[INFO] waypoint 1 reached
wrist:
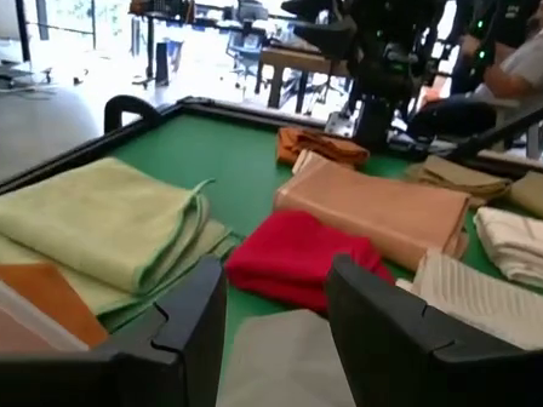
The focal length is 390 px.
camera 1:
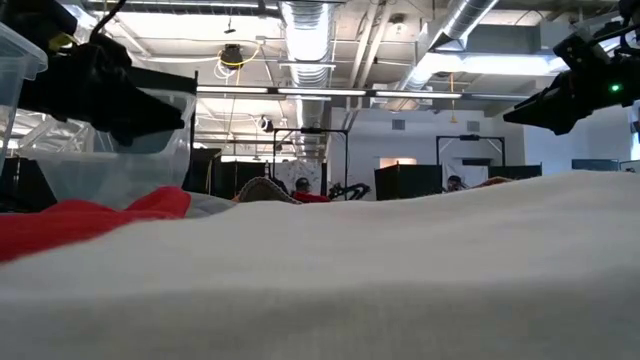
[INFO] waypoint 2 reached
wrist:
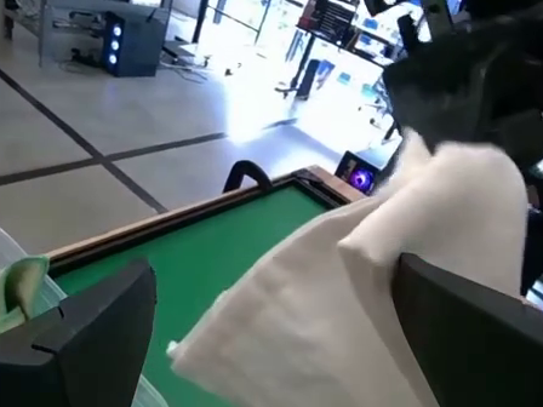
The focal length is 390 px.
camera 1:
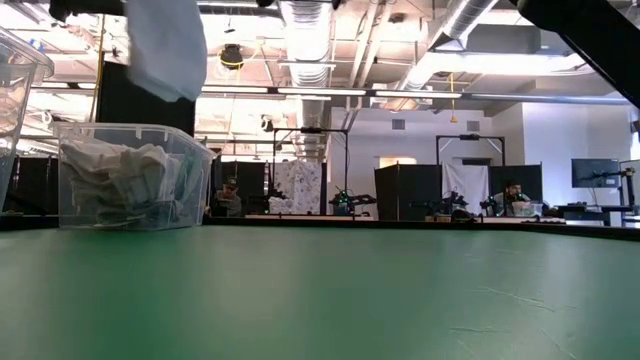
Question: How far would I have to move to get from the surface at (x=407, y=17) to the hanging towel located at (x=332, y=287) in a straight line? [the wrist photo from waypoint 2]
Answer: Approximately 16.6 centimeters.

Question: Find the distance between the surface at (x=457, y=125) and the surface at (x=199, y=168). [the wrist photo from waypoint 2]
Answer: Approximately 271.0 centimeters.

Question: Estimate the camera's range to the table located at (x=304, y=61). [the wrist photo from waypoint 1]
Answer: Approximately 216.9 centimeters.

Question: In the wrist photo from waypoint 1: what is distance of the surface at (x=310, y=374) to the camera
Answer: Approximately 21.9 centimeters.

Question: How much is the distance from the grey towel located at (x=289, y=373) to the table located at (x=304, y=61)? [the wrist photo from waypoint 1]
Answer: Approximately 214.6 centimeters.

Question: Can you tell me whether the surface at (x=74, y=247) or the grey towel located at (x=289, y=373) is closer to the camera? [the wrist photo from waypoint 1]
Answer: The grey towel located at (x=289, y=373).

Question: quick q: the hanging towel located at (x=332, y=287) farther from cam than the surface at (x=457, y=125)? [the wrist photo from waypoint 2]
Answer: Nope.

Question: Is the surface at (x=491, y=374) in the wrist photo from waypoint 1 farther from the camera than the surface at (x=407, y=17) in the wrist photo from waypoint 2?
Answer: Nope.

